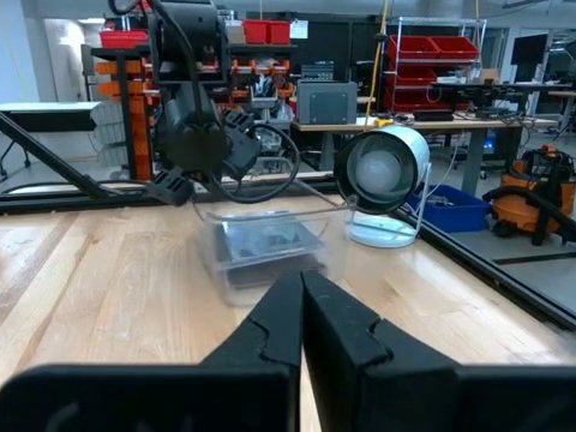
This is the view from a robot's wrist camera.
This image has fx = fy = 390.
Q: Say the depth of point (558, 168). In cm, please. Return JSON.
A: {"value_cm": 249.5}
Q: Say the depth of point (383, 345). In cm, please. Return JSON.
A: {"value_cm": 6.5}
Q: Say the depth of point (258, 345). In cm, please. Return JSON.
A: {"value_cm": 6.4}
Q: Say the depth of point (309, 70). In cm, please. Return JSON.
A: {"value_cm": 354.1}
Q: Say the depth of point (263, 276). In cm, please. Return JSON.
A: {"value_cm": 45.6}
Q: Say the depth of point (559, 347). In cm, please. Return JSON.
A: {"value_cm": 36.6}
